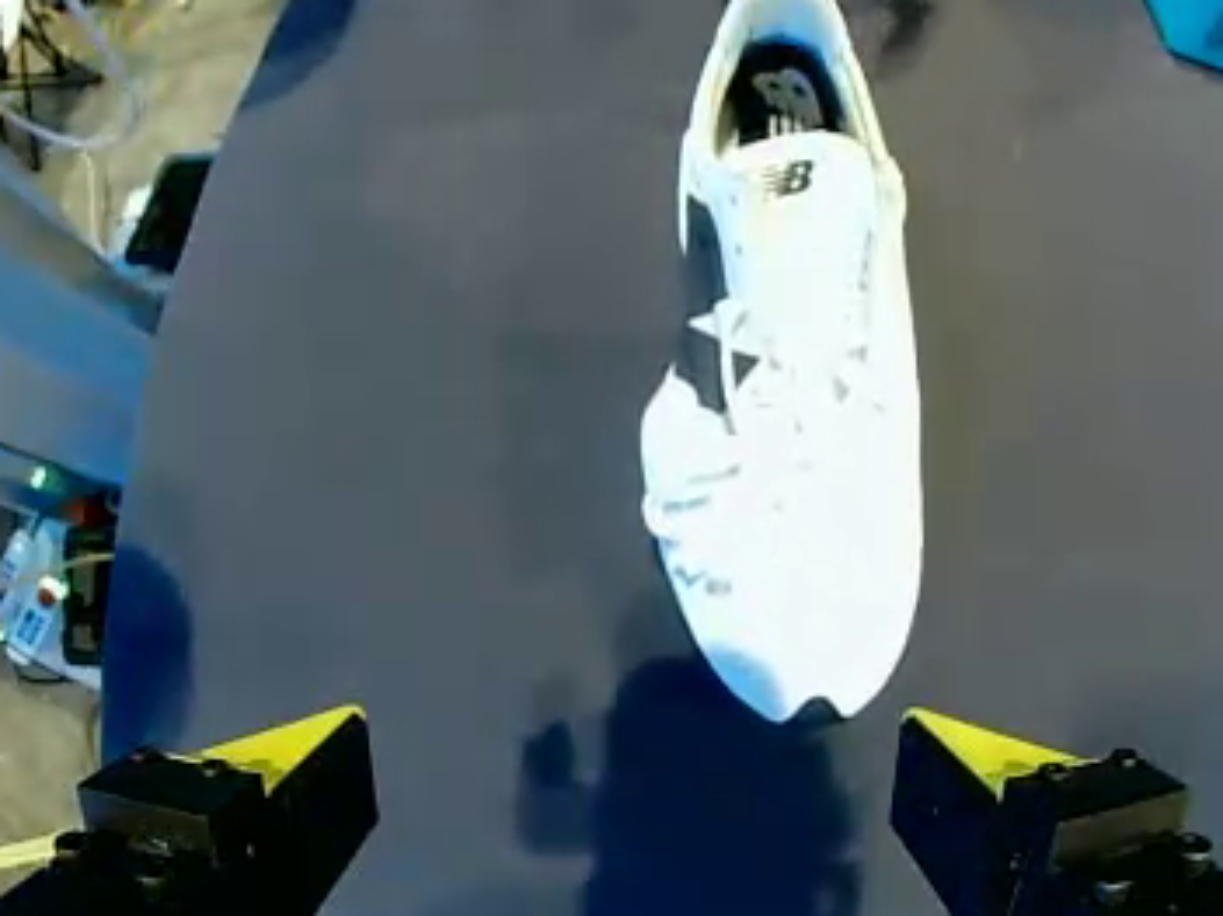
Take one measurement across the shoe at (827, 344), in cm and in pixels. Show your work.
Real span ≈ 8.7 cm
Edge pixels: (678, 348), (911, 343)
Span in the image = sqrt((911 - 678)^2 + (348 - 343)^2) = 233 px
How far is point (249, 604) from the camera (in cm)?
32.5
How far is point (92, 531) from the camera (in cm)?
80.1
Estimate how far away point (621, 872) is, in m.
0.281
